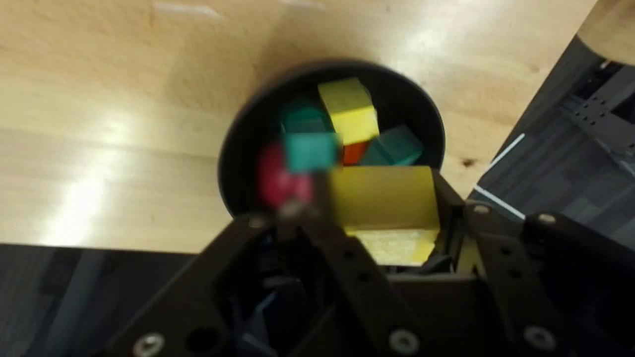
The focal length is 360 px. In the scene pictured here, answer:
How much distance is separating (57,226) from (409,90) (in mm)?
324

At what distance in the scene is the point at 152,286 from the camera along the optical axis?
1.23 meters

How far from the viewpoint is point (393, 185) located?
0.14m

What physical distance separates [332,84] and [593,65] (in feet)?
5.24

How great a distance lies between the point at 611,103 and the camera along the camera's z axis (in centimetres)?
136.5

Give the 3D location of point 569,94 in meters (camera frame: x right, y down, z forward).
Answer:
(1.018, -0.349, 1.480)

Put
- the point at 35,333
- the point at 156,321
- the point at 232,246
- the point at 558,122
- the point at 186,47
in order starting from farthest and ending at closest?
the point at 35,333 > the point at 558,122 > the point at 186,47 > the point at 232,246 > the point at 156,321

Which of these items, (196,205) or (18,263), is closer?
(196,205)

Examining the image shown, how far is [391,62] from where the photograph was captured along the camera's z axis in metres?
0.30

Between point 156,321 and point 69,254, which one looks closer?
point 156,321

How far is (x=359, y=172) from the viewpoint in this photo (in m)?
0.15

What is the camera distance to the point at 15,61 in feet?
0.80

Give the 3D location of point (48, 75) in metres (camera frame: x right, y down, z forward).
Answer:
(-0.187, -0.073, 0.253)

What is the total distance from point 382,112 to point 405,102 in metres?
0.03

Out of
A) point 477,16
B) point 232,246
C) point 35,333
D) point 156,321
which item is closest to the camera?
point 156,321

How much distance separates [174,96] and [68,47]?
72 millimetres

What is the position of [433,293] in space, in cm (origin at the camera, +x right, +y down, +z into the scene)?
(2.8, 2.8, 9.0)

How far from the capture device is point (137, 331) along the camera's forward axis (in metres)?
0.08

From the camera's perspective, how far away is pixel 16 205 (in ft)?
1.01

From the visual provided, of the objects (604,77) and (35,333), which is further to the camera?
(35,333)

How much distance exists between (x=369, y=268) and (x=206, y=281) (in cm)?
4.0

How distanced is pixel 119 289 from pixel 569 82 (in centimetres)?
185.8

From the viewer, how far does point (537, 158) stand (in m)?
1.66
